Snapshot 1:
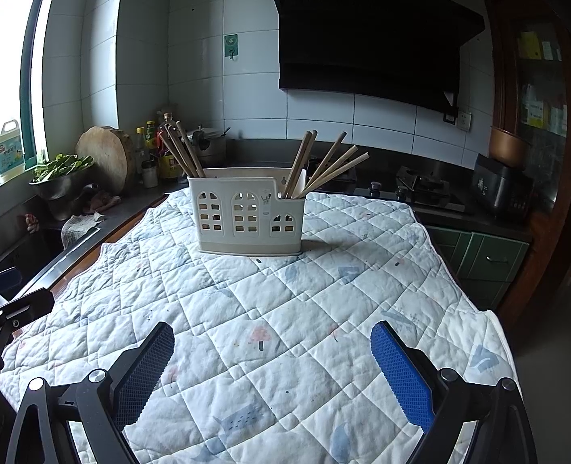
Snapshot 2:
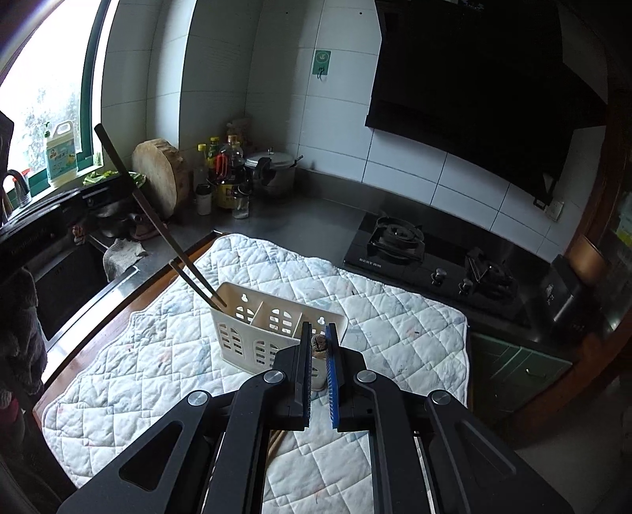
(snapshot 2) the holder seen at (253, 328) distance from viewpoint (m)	0.301
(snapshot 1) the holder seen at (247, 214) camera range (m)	0.402
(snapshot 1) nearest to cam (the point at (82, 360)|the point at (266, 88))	point at (82, 360)
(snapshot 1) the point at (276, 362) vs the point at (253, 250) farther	point at (253, 250)
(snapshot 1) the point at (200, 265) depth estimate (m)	0.405
